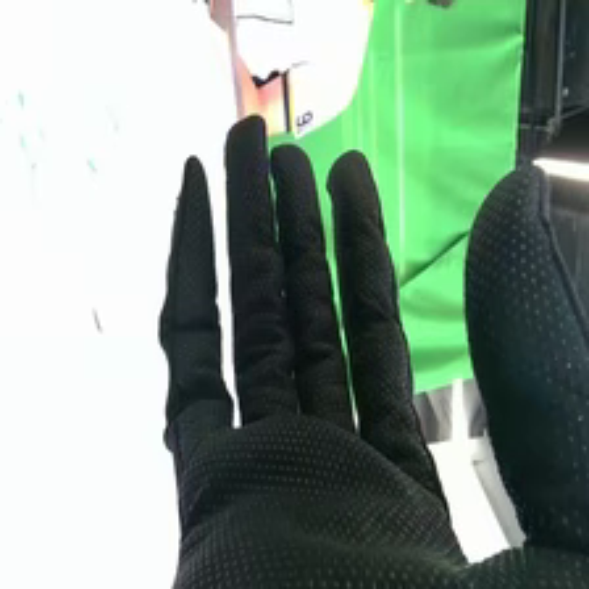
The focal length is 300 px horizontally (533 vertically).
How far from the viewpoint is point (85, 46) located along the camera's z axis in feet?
0.54

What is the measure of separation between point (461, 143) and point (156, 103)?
1.39 metres

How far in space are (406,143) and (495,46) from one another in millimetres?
407

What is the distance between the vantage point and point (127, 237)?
188 millimetres

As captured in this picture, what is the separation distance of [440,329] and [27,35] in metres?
1.64

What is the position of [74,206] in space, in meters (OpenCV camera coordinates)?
(-0.116, -0.025, 0.154)

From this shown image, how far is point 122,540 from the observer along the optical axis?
175 mm

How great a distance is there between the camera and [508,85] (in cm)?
124.5

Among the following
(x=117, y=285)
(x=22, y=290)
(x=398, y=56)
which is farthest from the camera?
(x=398, y=56)

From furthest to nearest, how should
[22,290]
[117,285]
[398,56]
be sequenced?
[398,56], [117,285], [22,290]

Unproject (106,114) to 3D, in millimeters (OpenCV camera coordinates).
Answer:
(-115, -60, 177)

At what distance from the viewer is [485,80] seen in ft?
4.07

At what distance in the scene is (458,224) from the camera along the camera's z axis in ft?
4.53

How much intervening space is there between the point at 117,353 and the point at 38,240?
0.06m

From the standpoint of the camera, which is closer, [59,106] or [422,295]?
[59,106]

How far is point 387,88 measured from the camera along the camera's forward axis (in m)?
1.24

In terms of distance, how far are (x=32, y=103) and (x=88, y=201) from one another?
0.111 ft

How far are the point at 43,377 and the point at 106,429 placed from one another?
0.130 ft

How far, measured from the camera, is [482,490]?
11.295ft

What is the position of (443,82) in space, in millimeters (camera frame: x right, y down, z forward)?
(613, -496, 1242)

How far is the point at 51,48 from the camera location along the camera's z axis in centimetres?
14.6

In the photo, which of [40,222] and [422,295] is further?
[422,295]
